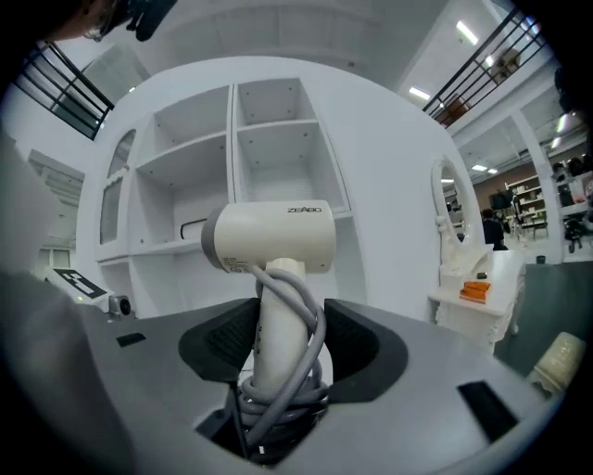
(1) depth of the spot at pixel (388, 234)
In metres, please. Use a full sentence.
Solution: The spot at pixel (388, 234) sits 0.604m from the camera.
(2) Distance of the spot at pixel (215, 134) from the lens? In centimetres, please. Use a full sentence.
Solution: The camera is separated from the spot at pixel (215, 134) by 34.8cm.
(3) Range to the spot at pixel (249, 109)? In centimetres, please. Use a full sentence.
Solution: Looking through the camera, the spot at pixel (249, 109) is about 52.1cm away.
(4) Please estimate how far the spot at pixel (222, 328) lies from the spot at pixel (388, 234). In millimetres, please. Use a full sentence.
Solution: The spot at pixel (388, 234) lies at a distance from the spot at pixel (222, 328) of about 736mm.
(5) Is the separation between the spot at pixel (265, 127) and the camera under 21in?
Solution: Yep.
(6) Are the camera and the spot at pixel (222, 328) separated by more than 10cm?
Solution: Nope.
